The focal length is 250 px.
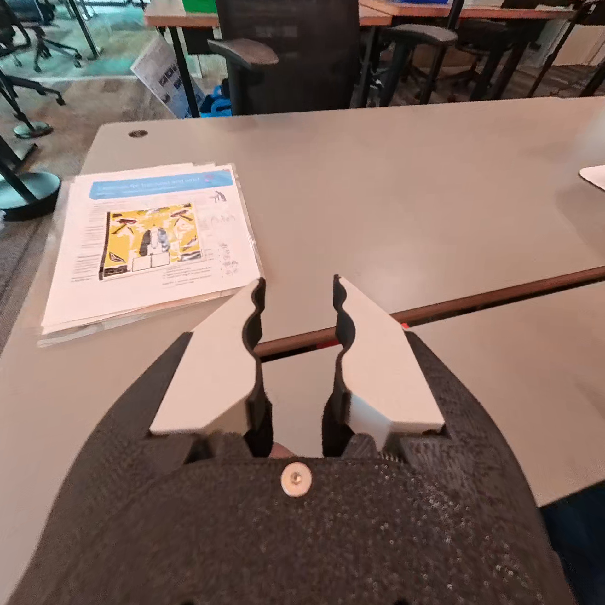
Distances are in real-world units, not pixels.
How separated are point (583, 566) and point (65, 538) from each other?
1.517 feet

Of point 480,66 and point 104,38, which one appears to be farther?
point 104,38

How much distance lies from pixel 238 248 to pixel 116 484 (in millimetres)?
297

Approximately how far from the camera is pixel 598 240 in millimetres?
364

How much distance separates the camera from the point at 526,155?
0.515m

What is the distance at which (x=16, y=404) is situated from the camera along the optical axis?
210 mm

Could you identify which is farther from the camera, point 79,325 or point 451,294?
point 451,294

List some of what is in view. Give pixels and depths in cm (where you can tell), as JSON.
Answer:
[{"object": "printed board", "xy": [167, 78], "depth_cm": 173.8}, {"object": "black mesh office chair", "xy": [285, 55]}]

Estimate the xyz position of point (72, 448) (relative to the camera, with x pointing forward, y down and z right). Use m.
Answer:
(0.194, 0.111, -0.175)

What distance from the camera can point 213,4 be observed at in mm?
1185

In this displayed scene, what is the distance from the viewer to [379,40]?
1604 mm

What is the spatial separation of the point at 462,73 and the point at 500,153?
3453mm

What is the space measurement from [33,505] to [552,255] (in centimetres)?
58.3

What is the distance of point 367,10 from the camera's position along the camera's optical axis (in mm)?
1416

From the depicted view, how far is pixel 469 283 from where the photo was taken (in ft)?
1.007

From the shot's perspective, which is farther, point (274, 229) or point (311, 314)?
point (274, 229)

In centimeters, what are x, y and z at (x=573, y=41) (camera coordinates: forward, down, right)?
(369.0, -379.1, 394.6)

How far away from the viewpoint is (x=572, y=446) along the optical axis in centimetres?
20.7
